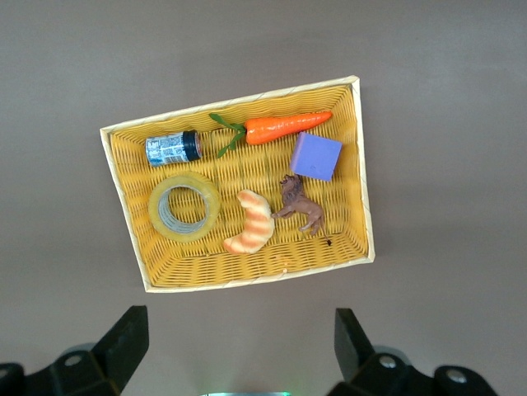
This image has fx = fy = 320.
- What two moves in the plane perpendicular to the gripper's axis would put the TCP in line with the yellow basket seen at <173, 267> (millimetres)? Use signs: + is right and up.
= (-146, -104)
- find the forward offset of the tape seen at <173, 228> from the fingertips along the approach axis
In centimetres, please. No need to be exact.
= 36
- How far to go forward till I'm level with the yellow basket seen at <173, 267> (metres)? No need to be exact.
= 0.38
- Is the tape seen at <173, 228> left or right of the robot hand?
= left
